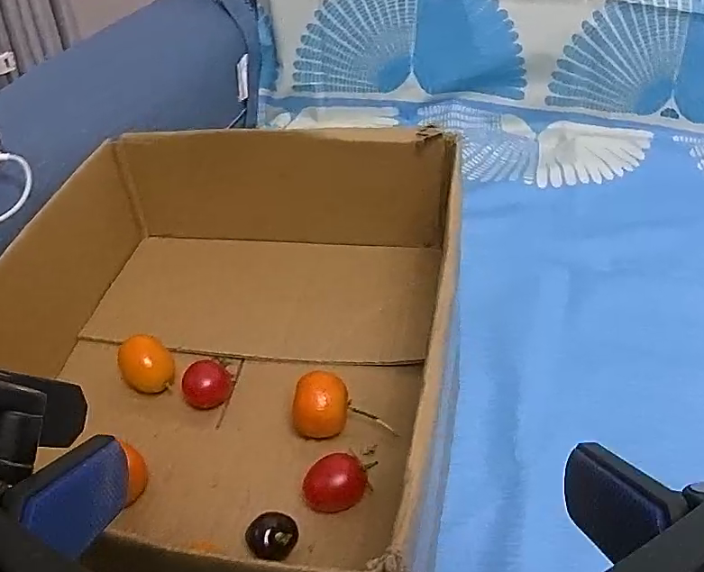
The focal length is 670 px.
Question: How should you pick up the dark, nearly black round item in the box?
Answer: Close the jaws gently around its sides and lift it straight up so it isn't squashed or knocked against the cardboard.

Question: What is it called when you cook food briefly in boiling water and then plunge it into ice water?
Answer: Blanching

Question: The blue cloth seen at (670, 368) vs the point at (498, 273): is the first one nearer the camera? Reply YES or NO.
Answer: YES

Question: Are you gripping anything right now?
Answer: No, your gripper's jaws are open with nothing held between them.

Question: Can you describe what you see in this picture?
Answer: An open cardboard box holding small red, orange and dark tomato-like fruits sits beside a blue patterned cloth, with the dark jaws of a gripper in the foreground.

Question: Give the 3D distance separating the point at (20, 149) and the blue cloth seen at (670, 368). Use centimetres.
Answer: 52.1

